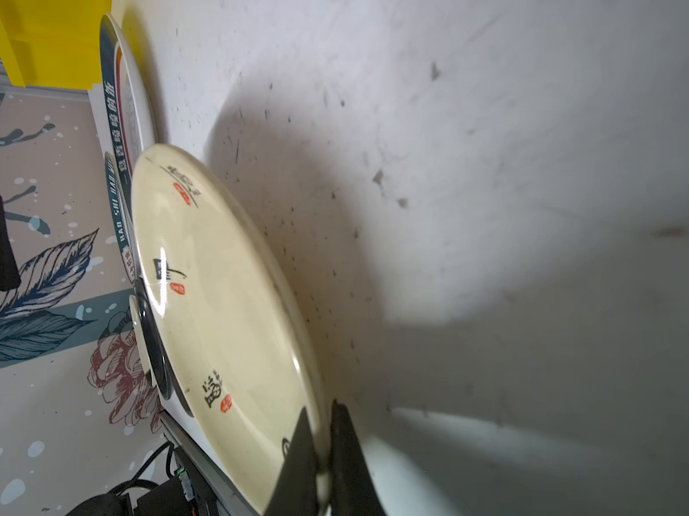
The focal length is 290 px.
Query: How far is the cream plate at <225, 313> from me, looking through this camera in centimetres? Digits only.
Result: 14.1
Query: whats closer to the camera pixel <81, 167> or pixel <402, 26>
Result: pixel <402, 26>
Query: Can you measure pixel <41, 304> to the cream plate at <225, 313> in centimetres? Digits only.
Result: 68.0
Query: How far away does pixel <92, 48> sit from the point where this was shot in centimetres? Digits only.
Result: 32.3
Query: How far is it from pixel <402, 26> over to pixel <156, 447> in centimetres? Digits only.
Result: 82.5
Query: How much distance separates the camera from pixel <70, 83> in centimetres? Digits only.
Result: 37.0
